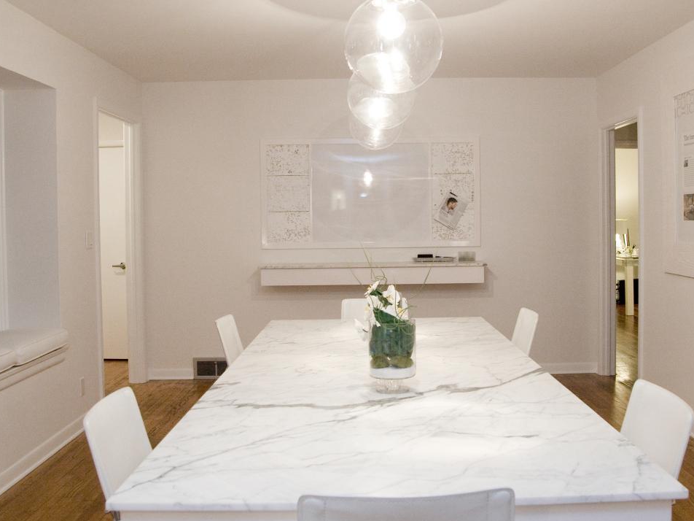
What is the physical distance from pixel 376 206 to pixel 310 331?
2.11m

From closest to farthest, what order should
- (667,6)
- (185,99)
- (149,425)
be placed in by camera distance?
(667,6) < (149,425) < (185,99)

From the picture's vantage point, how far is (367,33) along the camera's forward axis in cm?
173

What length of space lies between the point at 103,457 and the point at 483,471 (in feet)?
3.22

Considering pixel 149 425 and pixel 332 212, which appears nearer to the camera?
pixel 149 425

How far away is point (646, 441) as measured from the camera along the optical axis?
1846 mm

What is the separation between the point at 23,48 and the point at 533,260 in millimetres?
3976

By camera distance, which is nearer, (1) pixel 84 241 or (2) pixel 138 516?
(2) pixel 138 516

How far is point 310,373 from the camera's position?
240cm

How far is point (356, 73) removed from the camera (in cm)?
210

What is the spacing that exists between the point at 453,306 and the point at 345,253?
101 centimetres

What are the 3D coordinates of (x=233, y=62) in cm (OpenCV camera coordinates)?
(-83, -145, 451)

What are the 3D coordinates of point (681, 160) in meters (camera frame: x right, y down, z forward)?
(2.03, -0.60, 3.75)

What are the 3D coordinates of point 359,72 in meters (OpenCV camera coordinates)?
(0.04, -0.57, 1.87)

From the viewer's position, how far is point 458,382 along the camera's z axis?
2.22 metres

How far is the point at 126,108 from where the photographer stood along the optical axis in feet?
15.8

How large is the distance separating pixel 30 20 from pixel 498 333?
301 cm

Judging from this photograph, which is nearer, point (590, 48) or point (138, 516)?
point (138, 516)

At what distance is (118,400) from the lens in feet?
6.23

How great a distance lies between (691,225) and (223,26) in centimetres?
301

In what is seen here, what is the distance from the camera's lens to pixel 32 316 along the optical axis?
379 centimetres

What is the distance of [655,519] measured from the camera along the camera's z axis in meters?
1.35

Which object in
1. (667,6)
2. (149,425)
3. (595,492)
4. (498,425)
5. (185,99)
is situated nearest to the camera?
(595,492)
